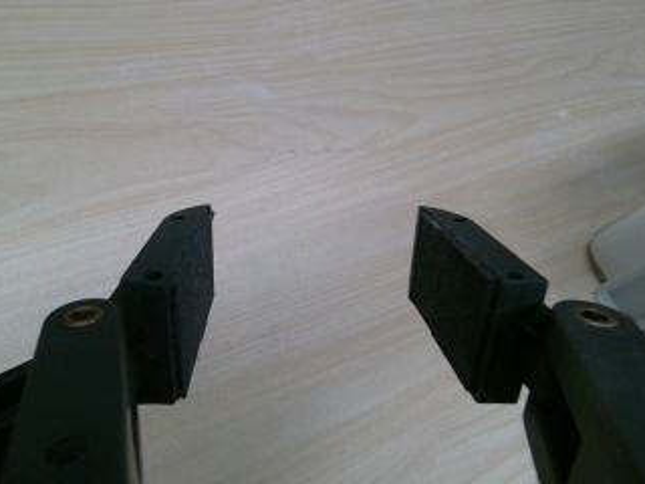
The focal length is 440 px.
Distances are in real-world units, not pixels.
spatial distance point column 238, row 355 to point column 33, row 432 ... 119 mm
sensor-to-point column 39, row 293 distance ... 154 mm
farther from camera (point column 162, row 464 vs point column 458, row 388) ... point column 458, row 388
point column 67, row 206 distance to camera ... 173 mm
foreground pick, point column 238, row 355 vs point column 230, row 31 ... point column 238, row 355
